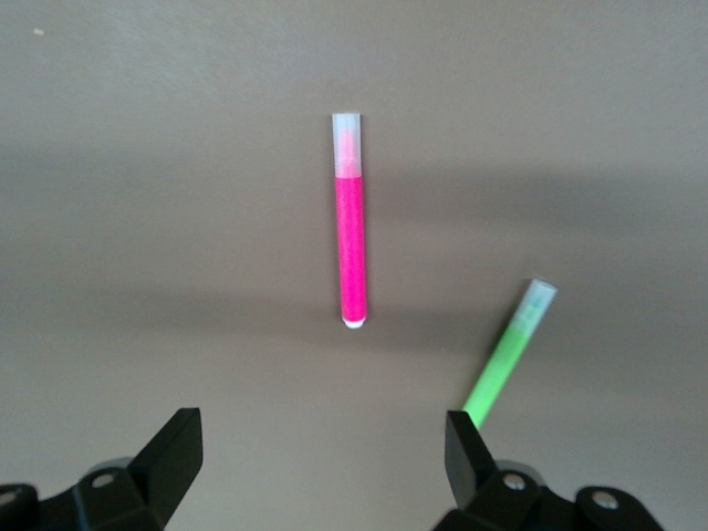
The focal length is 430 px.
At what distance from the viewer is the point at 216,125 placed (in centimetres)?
25.1

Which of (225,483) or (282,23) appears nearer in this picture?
(282,23)

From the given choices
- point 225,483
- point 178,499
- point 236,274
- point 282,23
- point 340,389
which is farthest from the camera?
point 225,483

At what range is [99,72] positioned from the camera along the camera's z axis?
24.2 cm

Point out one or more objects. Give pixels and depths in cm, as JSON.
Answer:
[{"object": "green pen", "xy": [508, 356], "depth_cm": 28.4}, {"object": "magenta pen", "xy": [351, 231], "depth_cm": 25.8}]

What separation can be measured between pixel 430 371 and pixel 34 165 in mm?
288

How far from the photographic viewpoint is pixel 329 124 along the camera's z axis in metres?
0.248

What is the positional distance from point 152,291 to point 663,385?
36.0 cm

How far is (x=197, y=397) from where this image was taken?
316 mm

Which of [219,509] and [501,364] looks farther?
[219,509]

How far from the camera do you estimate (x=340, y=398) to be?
1.024 feet

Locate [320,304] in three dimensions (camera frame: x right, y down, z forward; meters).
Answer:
(-0.024, 0.025, 0.288)

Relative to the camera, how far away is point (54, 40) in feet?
0.778

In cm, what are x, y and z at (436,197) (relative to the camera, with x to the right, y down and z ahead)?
(4.8, -4.2, 26.0)

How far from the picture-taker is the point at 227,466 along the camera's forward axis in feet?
1.102

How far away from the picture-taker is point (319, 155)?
25.4 centimetres

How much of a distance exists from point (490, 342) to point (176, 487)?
22.0cm

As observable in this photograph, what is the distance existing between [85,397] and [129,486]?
0.863ft
